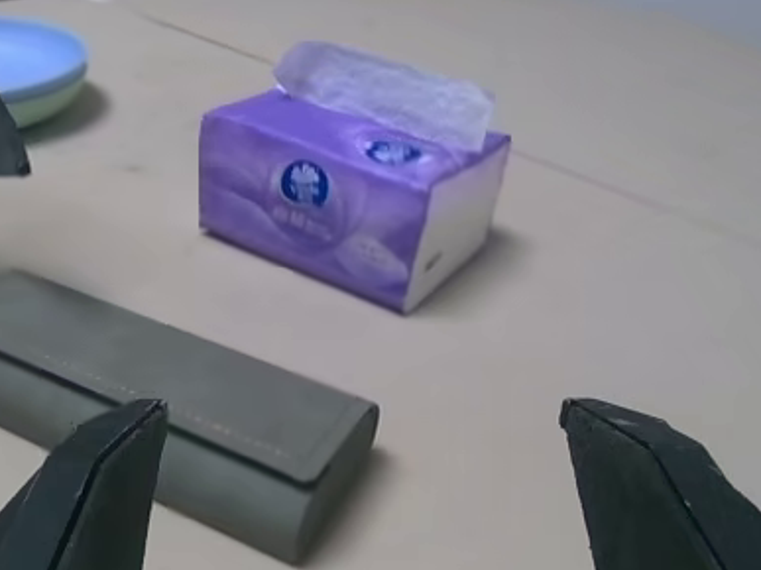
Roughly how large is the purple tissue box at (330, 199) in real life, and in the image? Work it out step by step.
Real size ≈ 14.0 cm
Edges: (202, 174), (485, 229)
Apparent size = √((485 - 202)² + (229 - 174)²) = 288 px
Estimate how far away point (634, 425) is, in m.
0.106
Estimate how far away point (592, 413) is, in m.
0.114
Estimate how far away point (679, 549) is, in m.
0.088
